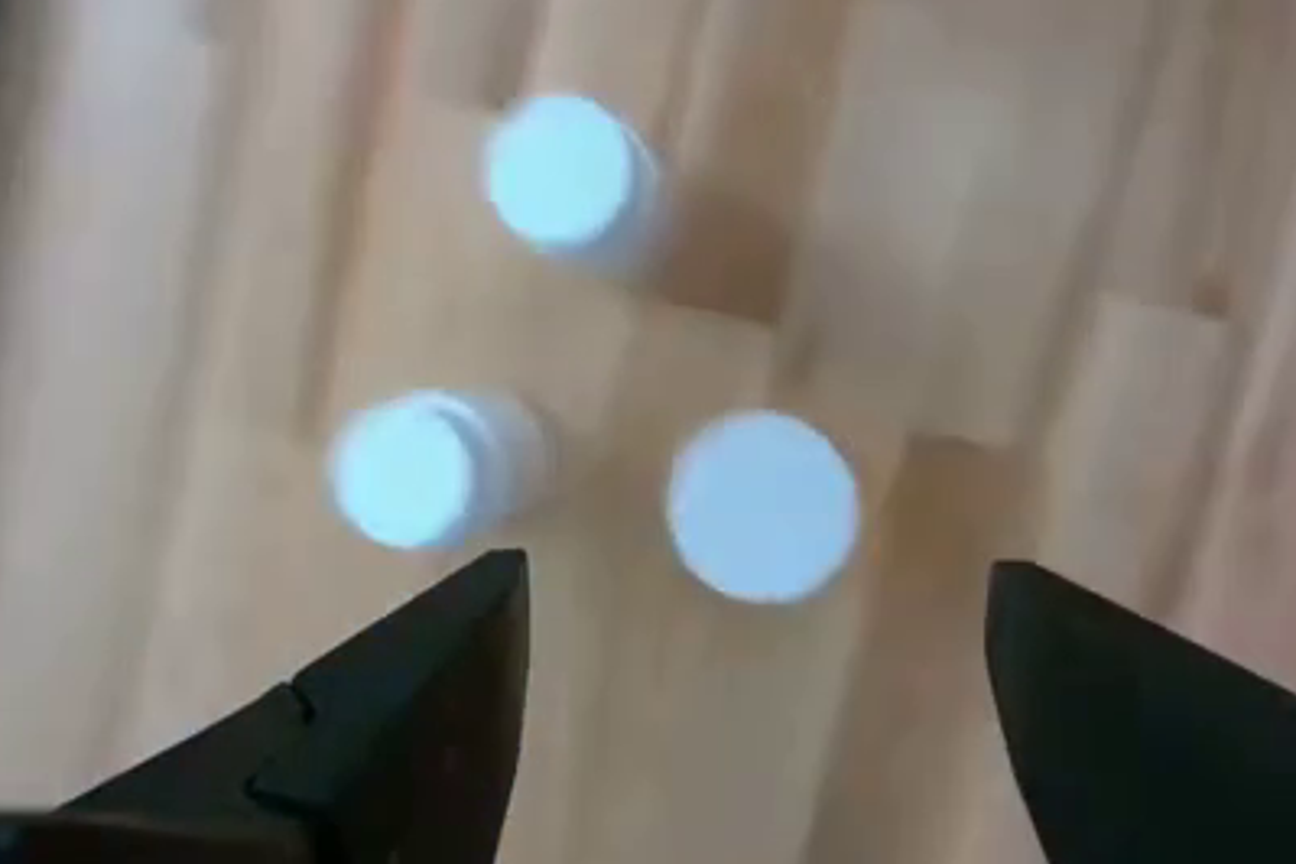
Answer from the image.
<question>Can you estimate how wide the round white cap @ <761, 498> actually is? Answer in a sentence.</question>
<answer>The width of the round white cap @ <761, 498> is 4.4cm.</answer>
<question>What's the distance from my viewpoint to the round white cap @ <761, 498>? Answer in a sentence.</question>
<answer>The camera is separated from the round white cap @ <761, 498> by 24.9cm.</answer>
